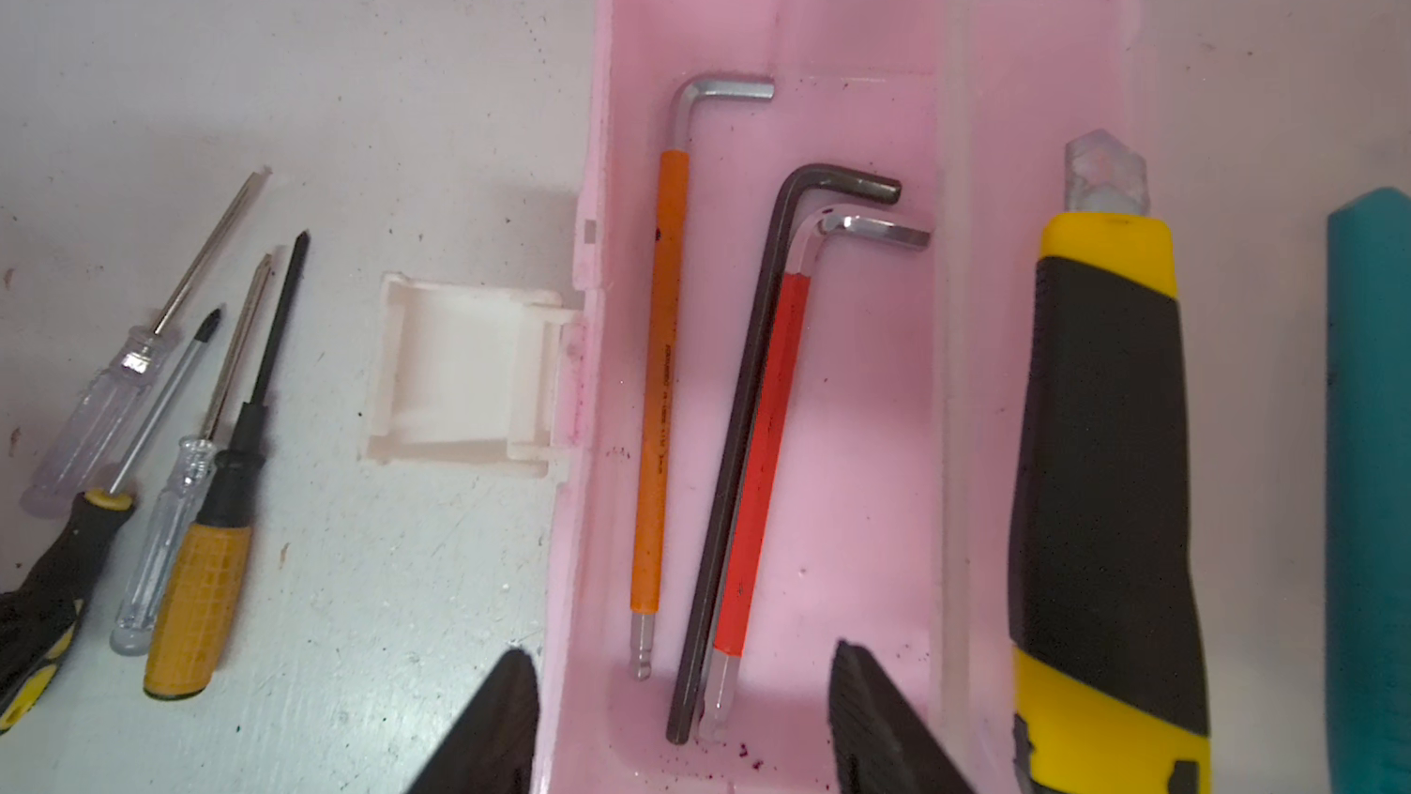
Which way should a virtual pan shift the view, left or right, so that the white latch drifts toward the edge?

Right

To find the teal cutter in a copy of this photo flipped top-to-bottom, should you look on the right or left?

Right

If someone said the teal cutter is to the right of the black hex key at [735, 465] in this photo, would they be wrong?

No

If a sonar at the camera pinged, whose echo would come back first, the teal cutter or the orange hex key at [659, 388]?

The teal cutter

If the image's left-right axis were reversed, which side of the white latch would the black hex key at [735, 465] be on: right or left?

Left

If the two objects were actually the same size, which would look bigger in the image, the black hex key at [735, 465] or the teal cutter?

The teal cutter

